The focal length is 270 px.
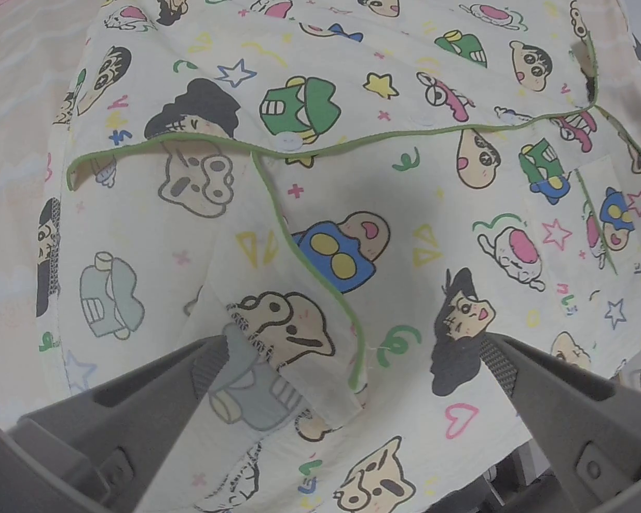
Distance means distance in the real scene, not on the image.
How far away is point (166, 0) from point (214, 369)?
255mm

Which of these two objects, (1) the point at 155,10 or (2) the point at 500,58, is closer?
(1) the point at 155,10

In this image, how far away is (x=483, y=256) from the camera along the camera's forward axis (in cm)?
14.3

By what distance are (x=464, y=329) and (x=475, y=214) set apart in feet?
0.23

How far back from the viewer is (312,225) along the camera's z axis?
133 mm

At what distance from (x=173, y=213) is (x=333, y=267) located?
0.08 m

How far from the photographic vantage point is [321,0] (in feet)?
0.54

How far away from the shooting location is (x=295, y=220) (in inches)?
5.17

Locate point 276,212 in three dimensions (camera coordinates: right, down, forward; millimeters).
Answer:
(-22, -21, 130)

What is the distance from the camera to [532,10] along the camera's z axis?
14.3 centimetres

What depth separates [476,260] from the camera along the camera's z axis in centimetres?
14.2

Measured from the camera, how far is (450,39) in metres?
0.17

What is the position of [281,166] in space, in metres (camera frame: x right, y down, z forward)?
(-0.021, -0.046, 0.136)

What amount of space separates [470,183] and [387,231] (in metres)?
0.07

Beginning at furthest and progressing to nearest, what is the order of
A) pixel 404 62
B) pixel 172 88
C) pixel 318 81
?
pixel 404 62 → pixel 318 81 → pixel 172 88

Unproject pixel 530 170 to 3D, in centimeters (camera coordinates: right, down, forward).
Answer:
(15.5, -5.8, 15.4)

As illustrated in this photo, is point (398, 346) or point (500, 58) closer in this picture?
point (398, 346)

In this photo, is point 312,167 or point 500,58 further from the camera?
point 500,58

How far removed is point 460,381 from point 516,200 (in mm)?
120

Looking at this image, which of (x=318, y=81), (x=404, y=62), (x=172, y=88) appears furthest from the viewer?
(x=404, y=62)

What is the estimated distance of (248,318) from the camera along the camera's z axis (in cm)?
12.2

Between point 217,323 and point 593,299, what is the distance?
0.24 metres

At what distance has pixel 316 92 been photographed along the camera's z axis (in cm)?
13.7
